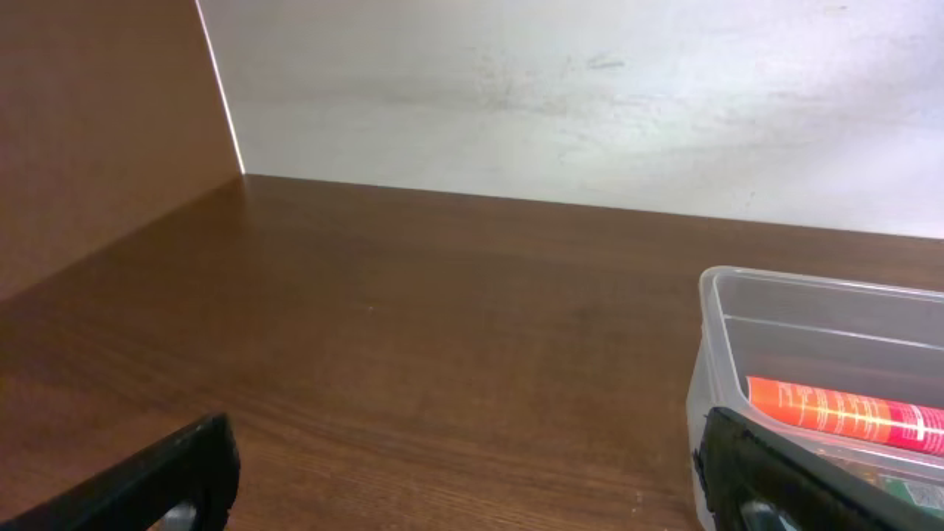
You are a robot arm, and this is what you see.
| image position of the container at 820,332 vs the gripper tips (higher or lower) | higher |
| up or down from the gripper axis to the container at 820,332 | down |
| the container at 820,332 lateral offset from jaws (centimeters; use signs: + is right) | 21.0 |
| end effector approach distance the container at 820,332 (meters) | 0.170 |
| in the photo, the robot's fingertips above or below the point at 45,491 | above |
